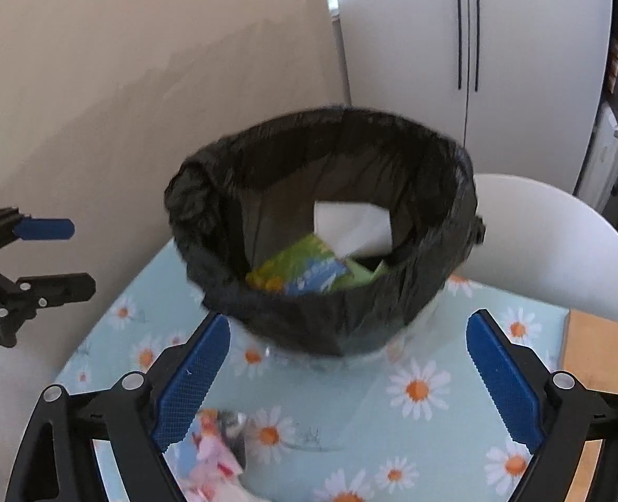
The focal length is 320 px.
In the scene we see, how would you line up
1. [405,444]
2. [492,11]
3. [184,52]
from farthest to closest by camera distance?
1. [492,11]
2. [184,52]
3. [405,444]

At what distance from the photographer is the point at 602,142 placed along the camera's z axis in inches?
26.73

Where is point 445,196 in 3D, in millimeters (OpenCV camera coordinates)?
(118, -47, 259)

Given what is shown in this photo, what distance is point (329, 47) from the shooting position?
978mm

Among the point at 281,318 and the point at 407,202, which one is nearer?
the point at 281,318

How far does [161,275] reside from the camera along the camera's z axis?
0.475 metres

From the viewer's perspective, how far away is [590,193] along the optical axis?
2.665 feet

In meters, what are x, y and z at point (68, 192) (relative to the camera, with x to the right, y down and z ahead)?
(-0.363, -0.077, 0.377)

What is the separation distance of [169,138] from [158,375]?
1.706ft

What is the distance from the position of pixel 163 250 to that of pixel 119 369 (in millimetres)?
221

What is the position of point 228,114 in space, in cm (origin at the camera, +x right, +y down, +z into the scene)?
(-16.7, -26.9, 59.2)

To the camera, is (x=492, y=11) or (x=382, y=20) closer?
(x=492, y=11)

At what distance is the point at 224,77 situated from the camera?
548 mm

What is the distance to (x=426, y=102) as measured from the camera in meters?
1.085

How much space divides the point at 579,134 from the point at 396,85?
2.413 feet

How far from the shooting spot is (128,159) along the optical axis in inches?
17.70

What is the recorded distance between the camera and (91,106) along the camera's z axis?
365mm

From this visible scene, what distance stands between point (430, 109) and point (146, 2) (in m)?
1.060

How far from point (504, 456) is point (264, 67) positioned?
77.7 centimetres

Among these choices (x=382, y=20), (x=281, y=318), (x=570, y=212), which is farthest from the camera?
(x=382, y=20)

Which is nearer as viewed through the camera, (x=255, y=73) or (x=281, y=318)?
(x=281, y=318)

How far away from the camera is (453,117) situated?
106.4cm

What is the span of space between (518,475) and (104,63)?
72.1cm
